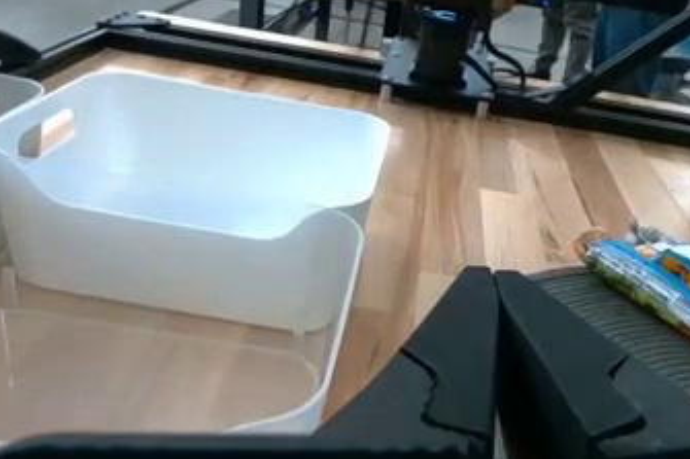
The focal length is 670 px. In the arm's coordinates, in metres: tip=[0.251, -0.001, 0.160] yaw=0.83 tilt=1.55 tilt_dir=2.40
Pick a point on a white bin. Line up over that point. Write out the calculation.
White bin: at (192, 175)
Spot straight below the gripper: below the image
Error right in the image ≈ -0.166 m
Error up in the image ≈ 0.332 m
Image right, in the arm's axes = (cos(yaw), sin(yaw)) = (cos(0.83), sin(0.83)) = (0.675, 0.738)
Image up, in the arm's axes = (-sin(yaw), cos(yaw)) = (-0.738, 0.675)
Move = error right * image right + error up * image up = -0.166 * (0.675, 0.738) + 0.332 * (-0.738, 0.675) = (-0.357, 0.102) m
New position = tip + move = (0.251, -0.001) + (-0.357, 0.102) = (-0.106, 0.101) m
Length of the move = sqrt((-0.357)^2 + 0.102^2) = 0.371 m
Lined up before moving (within 0.02 m)? 0.371 >= 0.02, so no
